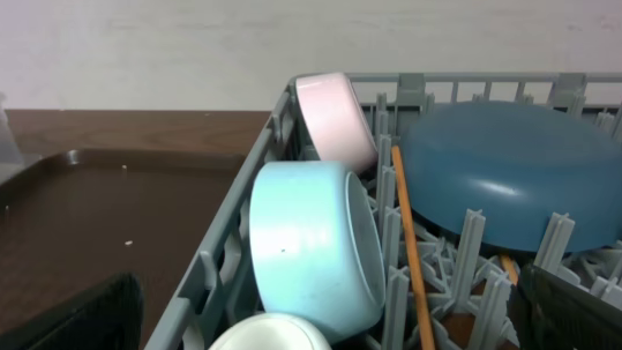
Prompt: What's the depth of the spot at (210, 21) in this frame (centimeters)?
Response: 57.1 cm

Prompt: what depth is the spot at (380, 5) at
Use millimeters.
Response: 527 mm

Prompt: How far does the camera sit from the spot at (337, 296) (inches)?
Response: 7.4 in

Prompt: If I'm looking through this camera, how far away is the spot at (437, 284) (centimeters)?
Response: 29.0 cm

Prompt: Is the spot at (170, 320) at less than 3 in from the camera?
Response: no

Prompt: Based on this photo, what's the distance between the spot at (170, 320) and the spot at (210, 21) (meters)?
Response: 0.507 m

